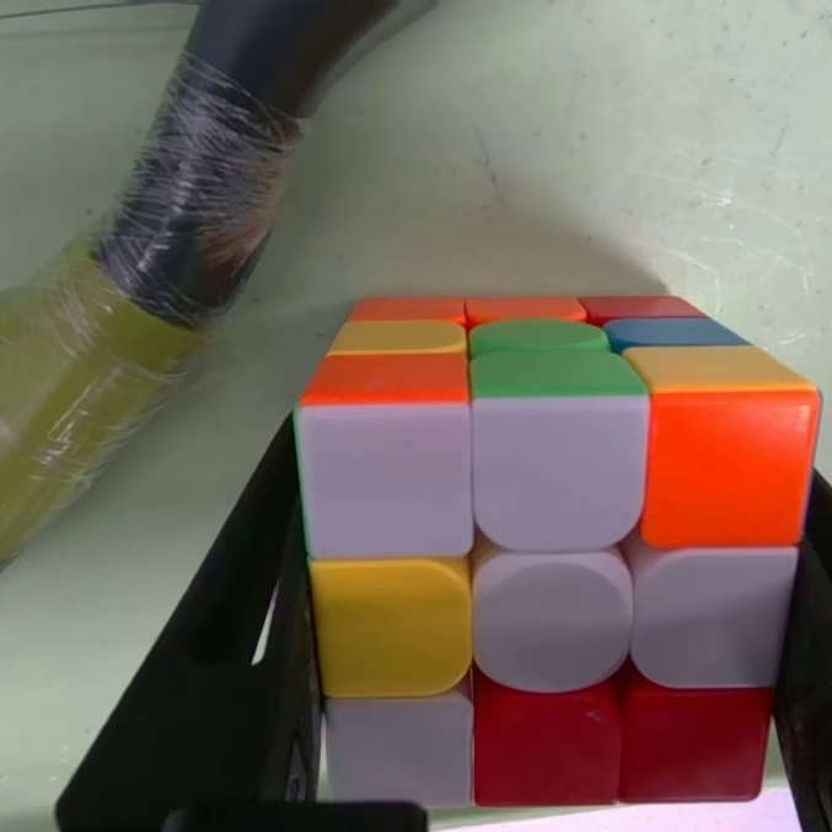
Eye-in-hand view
The real width of the multicoloured plastic puzzle cube is roughly 2 inches.
The range from the camera to the multicoloured plastic puzzle cube is 4 inches.
